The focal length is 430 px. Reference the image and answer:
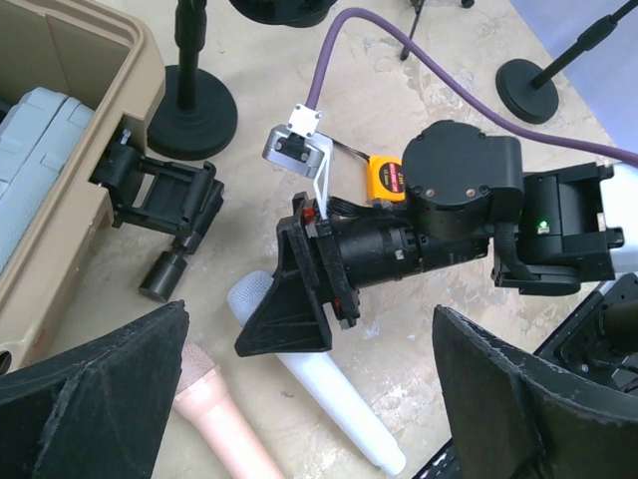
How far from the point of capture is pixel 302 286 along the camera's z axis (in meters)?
0.303

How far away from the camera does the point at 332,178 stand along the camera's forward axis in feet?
1.634

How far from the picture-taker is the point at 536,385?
3.09 inches

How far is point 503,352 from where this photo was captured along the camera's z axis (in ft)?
0.324

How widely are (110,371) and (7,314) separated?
15.8cm

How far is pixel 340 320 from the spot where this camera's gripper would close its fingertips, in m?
0.174

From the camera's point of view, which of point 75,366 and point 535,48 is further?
point 535,48

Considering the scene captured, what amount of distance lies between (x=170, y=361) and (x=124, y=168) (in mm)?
181

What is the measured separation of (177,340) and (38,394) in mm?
65

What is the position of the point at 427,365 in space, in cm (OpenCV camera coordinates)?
(11.8, 13.7, 46.0)

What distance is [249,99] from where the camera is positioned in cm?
49.8

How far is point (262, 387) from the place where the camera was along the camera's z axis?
40.3 cm

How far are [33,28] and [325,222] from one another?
0.765 ft

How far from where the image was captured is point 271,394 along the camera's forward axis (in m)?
0.403

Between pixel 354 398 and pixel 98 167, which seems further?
pixel 354 398

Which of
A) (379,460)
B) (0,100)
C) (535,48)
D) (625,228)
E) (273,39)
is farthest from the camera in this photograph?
(535,48)

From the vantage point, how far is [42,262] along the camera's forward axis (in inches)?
8.78

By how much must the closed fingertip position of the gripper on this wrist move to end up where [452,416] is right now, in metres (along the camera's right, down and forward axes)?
(0.042, 0.026, -0.026)

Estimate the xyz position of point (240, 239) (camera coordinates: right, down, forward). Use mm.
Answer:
(-80, 1, 442)

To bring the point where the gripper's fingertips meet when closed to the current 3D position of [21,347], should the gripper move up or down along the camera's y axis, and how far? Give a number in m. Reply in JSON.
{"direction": "down", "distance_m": 0.027}

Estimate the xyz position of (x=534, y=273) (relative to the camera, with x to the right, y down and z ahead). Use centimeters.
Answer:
(14.4, 2.3, 28.0)

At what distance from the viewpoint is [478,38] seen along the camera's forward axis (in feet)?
2.170

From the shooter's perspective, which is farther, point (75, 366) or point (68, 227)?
point (68, 227)

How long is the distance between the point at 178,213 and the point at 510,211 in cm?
21.3

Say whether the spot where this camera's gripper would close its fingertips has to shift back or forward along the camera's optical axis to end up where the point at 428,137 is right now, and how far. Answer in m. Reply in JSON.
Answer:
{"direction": "forward", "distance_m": 0.112}

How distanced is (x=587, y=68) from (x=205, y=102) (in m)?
0.621

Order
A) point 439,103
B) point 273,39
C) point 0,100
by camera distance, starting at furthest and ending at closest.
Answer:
1. point 439,103
2. point 273,39
3. point 0,100
